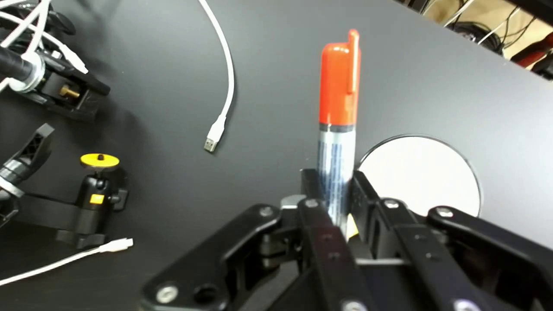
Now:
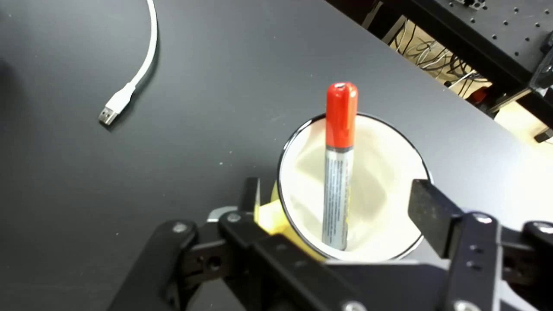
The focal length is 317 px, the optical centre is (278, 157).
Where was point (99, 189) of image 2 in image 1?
[217, 201]
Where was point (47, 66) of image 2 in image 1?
[159, 111]
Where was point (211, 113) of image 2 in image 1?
[287, 127]
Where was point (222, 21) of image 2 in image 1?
[281, 39]
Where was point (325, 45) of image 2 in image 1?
[378, 41]
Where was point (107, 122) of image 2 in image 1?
[211, 149]
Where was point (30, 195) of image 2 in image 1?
[175, 210]
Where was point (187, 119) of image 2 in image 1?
[269, 136]
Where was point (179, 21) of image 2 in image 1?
[245, 48]
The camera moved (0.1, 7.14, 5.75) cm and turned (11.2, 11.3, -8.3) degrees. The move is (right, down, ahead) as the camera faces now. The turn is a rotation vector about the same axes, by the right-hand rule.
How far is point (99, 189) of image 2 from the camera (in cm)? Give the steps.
In image 1: (217, 201)
Lens distortion: small
Without the rotation = (217, 201) rotated by (-11.2, -11.3, 8.3) degrees = (133, 256)
Shift in y = 256 − 189 = 67 px
Pixels from centre = 256 − 157 = 99 px
Depth = (focal length × move down − pixels from centre × move ahead) ÷ shift = (317 × 7.14 − 99 × 5.75) ÷ 67 = (2263.38 − 569.25) ÷ 67 = 1694.13 ÷ 67 = 25.3 cm
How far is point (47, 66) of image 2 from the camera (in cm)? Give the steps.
In image 1: (159, 111)
Lens distortion: small
Without the rotation = (159, 111) rotated by (-11.2, -11.3, 8.3) degrees = (88, 149)
Shift in y = 149 − 66 = 83 px
Pixels from centre = 149 − 157 = -8 px
Depth = (focal length × move down − pixels from centre × move ahead) ÷ shift = (317 × 7.14 − (-8) × 5.75) ÷ 83 = (2263.38 − (-46)) ÷ 83 = 2309.38 ÷ 83 = 27.8 cm
